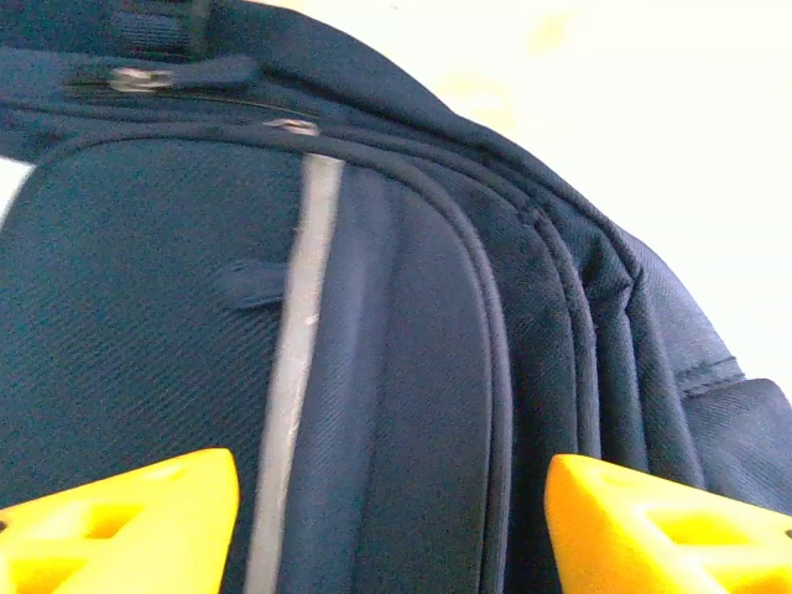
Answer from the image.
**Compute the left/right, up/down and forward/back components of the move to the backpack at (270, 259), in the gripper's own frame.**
3.3 centimeters left, 2.5 centimeters up and 5.3 centimeters forward

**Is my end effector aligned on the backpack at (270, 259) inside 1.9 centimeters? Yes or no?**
no

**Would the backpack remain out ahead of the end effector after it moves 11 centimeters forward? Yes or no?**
no

